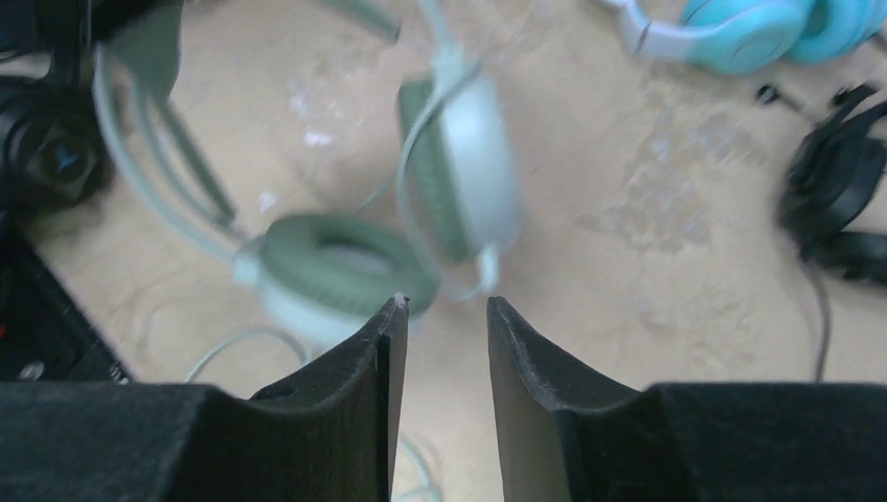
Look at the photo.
Operator: How far left/right must the TCP travel to sit in line with the teal cat-eared headphones @ (734, 36), in cm?
Robot: right 21.3 cm
Operator: How much farther forward along the tool axis is the teal cat-eared headphones @ (734, 36) than the fingertips, in cm?
Robot: 25.8 cm
Operator: From the wrist camera view, how far is the small black headphones @ (839, 162) from the fingertips, in cm?
Robot: 34.2 cm
